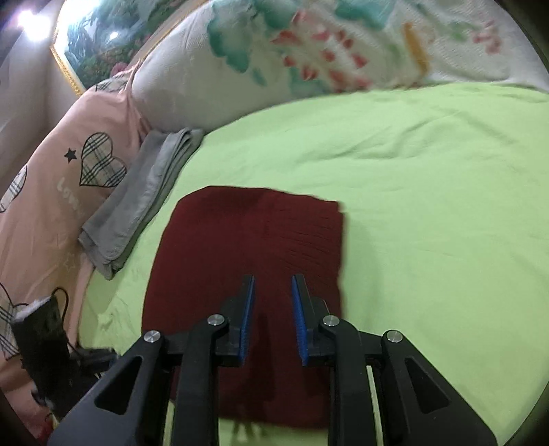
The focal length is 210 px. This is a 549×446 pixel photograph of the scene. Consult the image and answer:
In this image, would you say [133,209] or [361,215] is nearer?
[361,215]

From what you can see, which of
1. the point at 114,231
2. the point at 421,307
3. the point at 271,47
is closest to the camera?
the point at 421,307

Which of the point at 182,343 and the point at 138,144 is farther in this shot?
the point at 138,144

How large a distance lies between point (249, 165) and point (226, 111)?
0.823 ft

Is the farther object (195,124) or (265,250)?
(195,124)

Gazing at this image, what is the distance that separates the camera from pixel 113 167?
544 millimetres

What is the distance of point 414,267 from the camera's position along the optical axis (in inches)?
6.54

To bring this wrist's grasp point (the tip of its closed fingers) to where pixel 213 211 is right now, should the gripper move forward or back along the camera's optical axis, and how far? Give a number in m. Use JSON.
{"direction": "forward", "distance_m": 0.116}

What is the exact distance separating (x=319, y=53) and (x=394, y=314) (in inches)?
18.71

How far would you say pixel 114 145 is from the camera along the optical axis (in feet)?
1.753

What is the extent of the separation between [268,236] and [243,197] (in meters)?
0.072

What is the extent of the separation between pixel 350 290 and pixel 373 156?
204 mm

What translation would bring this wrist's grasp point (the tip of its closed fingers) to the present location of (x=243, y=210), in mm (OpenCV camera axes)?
(-33, -52, 110)

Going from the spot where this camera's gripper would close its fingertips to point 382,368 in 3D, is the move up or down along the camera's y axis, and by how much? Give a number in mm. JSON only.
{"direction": "down", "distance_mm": 19}

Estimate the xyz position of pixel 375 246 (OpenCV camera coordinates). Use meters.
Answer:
(0.112, 0.024, 0.204)

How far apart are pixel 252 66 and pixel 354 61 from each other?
0.234m

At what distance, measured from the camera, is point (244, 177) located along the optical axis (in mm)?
371

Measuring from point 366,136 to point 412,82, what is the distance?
8.81 inches

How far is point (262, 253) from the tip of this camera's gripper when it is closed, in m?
0.064

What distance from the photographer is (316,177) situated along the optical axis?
0.301 m

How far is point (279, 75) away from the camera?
1.305ft

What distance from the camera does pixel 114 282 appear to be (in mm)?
381

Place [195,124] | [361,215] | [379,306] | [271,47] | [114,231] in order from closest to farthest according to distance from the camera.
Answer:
[379,306]
[361,215]
[271,47]
[114,231]
[195,124]

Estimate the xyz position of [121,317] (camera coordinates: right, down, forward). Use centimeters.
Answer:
(-28.0, 17.7, 29.2)

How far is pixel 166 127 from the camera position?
0.610 m

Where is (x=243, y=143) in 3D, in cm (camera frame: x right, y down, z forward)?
(-6.0, -17.8, 44.1)

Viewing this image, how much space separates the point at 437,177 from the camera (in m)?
0.201
